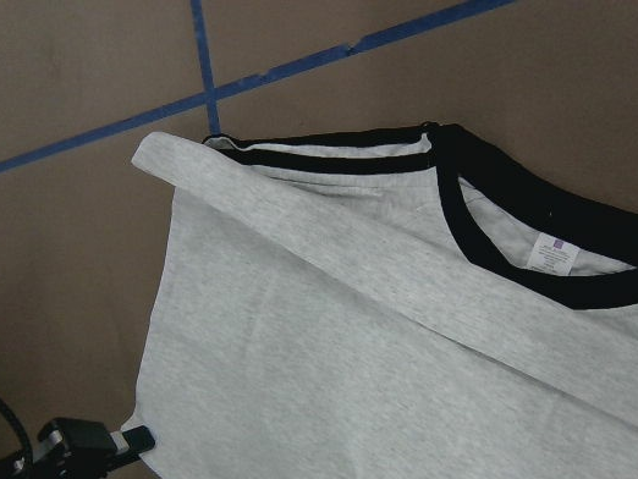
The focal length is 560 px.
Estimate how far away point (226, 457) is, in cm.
46.0
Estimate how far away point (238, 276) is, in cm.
44.6
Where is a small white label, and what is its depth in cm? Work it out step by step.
Location: (553, 255)
Opposite edges: (533, 249), (572, 265)
Apparent size = √((572 − 533)² + (265 − 249)²) = 42 px
True size ≈ 2.5 cm
Distance = focal length × true size ÷ apparent size = 560 × 2.5 ÷ 42 = 33.3 cm
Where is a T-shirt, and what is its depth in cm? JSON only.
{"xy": [390, 406], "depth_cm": 39.9}
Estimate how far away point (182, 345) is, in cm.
47.4
